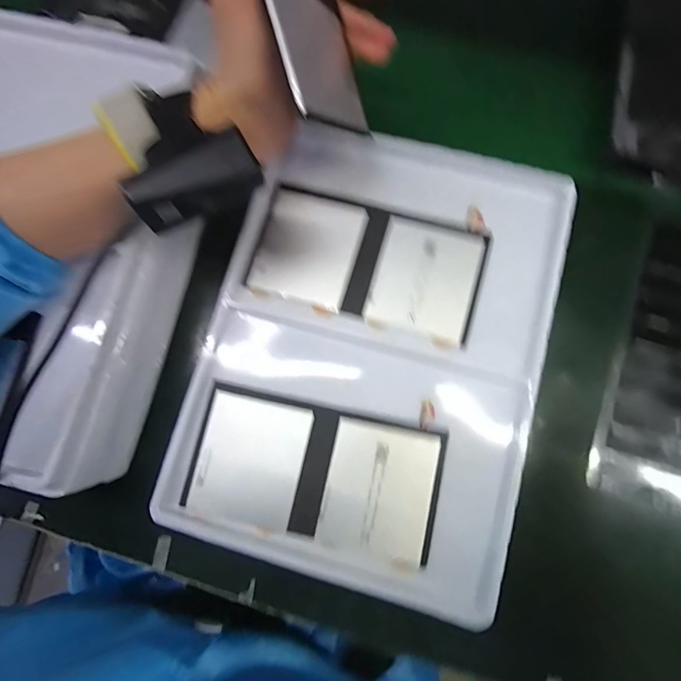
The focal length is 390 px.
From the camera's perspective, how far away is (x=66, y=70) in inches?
12.81

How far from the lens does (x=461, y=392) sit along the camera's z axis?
282mm

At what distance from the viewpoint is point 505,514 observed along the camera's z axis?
0.866 feet

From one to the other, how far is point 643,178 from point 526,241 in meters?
0.13

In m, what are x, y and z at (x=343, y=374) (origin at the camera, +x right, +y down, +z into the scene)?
(0.002, 0.025, 0.293)

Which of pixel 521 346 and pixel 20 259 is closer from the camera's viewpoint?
pixel 20 259

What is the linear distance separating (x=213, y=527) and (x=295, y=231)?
0.23 metres

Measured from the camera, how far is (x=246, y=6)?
0.20 metres

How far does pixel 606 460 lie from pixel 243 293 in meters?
0.30

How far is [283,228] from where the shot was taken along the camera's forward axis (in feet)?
1.02

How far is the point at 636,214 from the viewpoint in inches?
12.80

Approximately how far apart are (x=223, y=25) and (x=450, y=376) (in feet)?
0.83

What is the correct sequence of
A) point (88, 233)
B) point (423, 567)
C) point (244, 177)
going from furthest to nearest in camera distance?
point (423, 567)
point (88, 233)
point (244, 177)

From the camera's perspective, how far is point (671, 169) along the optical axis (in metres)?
0.32

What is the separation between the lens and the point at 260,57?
216mm

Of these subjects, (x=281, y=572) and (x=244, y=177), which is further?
(x=281, y=572)

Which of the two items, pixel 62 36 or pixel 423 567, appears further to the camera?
pixel 62 36

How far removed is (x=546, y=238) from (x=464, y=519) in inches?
8.46

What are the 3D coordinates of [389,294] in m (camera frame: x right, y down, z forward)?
(0.037, -0.035, 0.296)

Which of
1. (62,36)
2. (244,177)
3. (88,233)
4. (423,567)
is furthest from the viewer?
(62,36)

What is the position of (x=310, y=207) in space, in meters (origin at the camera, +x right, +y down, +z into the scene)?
(-0.024, -0.106, 0.313)

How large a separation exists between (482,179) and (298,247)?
15.6 centimetres

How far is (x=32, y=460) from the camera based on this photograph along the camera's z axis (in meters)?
0.25
